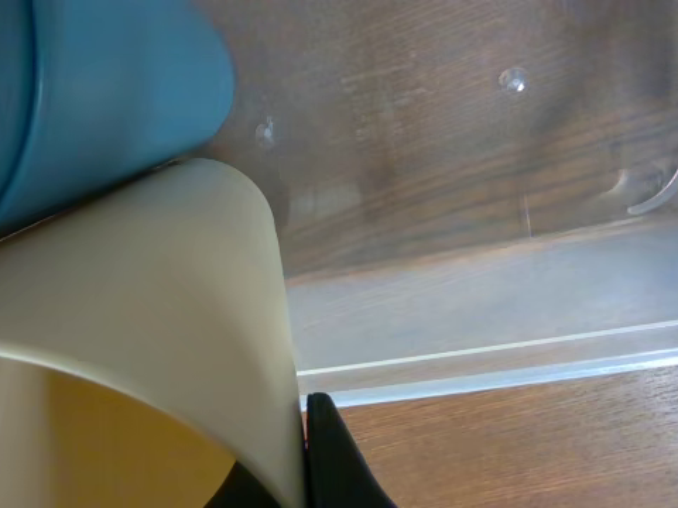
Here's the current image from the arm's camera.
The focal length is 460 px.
### Of the two, point <293, 122> and point <277, 480>, which is closest to the camera?
Should be point <277, 480>.

### Of the two, point <277, 456> and point <325, 106>, which is closest to the camera?
Should be point <277, 456>.

### Checking: how far is point <252, 44> from my camera right now?
It's roughly 21.9 cm from the lens.

### What's the depth of point <414, 282> in this frame?
The camera is 25.2 cm from point <414, 282>.

### How far is point <269, 162> from me, looking through this camera?
About 23.6 cm.

### How far apart are point <277, 480> and point <252, 44> in real space, point to point?
The distance is about 21.0 cm.

